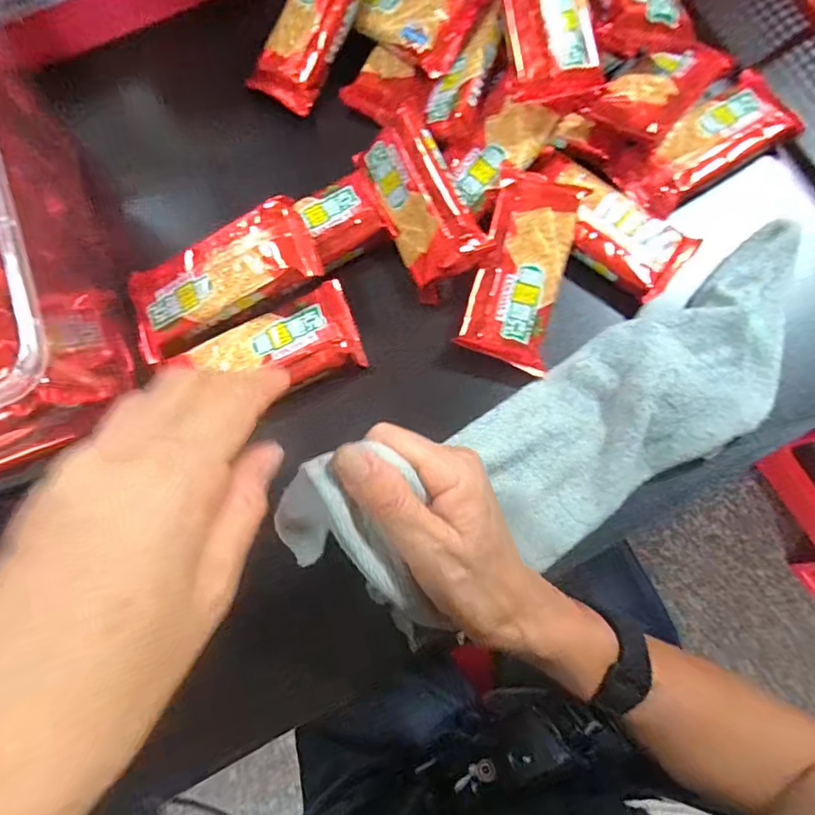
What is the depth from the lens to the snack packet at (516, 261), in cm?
32.4
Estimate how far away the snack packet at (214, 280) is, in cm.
32.2
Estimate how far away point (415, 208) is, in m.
0.326
